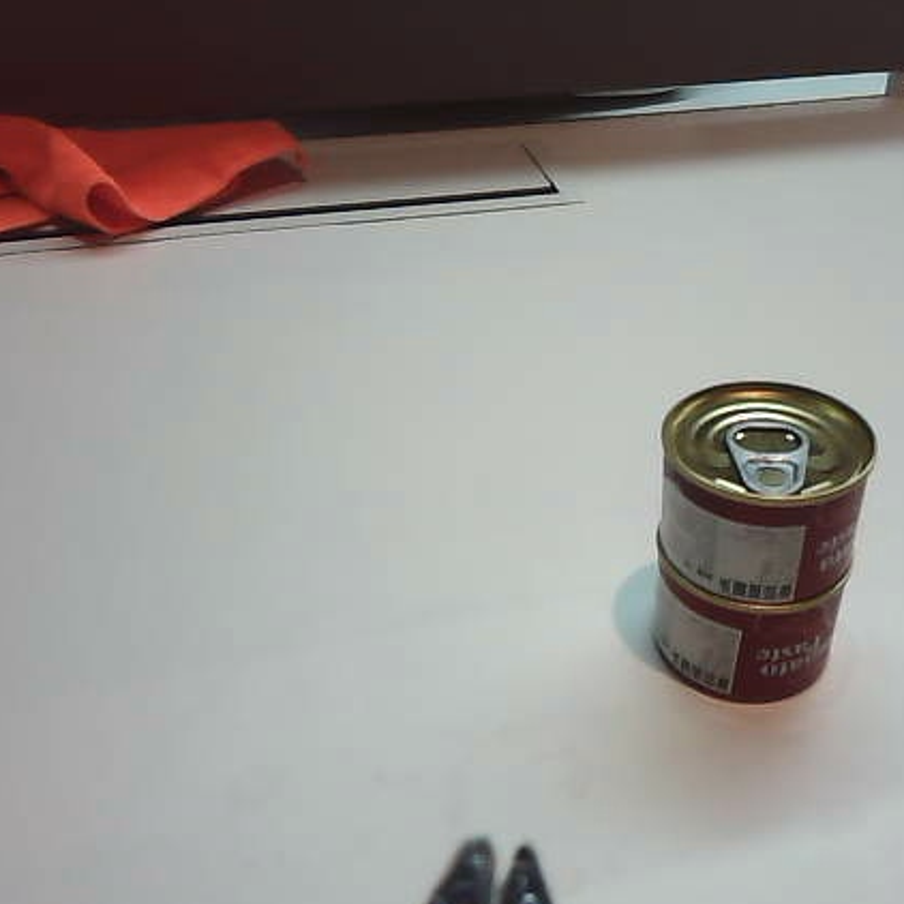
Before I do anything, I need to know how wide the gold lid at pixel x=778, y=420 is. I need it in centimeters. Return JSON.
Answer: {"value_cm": 5.2}
